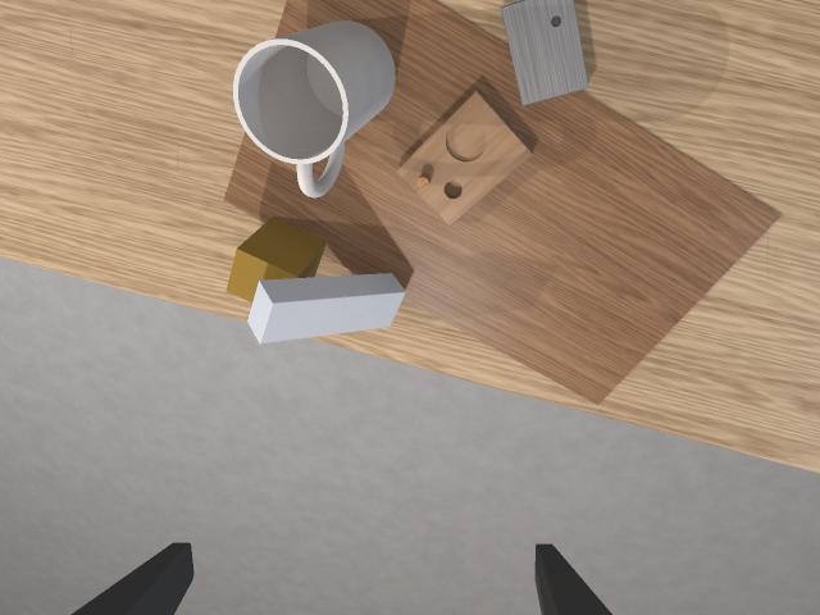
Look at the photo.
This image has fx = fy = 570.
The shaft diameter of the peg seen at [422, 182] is 0.9 centimetres.
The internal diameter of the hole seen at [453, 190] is 1.4 centimetres.
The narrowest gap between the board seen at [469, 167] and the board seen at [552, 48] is 1.6 centimetres.
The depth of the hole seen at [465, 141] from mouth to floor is 0.3 centimetres.
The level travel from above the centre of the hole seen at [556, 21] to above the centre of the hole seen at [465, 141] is 9.7 centimetres.
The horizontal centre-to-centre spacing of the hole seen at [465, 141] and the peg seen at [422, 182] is 4.2 centimetres.
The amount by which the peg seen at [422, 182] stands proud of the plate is 1.0 centimetres.
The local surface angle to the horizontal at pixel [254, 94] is 90°.
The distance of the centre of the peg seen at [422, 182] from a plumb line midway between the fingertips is 4.8 centimetres.
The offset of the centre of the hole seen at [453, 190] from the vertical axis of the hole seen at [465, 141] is 3.8 centimetres.
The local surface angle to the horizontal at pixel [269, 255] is 89°.
